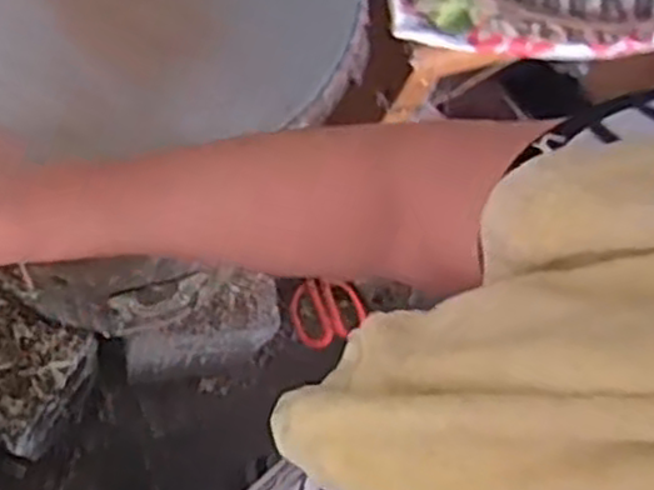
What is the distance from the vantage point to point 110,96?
55.6 centimetres

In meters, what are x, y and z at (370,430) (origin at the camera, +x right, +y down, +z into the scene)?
(0.012, 0.061, 0.293)

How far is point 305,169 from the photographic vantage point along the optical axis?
0.410m

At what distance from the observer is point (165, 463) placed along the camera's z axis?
131.4 cm

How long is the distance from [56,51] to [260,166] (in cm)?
22.7

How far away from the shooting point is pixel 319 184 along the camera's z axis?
16.12 inches

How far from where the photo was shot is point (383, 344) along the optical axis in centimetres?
34.3

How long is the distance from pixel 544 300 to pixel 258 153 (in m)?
0.177

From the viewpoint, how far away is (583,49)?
0.881 metres

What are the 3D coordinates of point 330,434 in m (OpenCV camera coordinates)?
(-0.001, 0.067, 0.309)

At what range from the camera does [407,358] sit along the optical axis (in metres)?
0.318

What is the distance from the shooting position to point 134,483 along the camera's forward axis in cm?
129.7

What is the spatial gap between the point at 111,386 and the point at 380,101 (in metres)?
0.666

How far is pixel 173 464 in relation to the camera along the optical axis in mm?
1316

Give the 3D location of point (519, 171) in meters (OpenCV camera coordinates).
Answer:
(0.063, -0.026, 0.316)
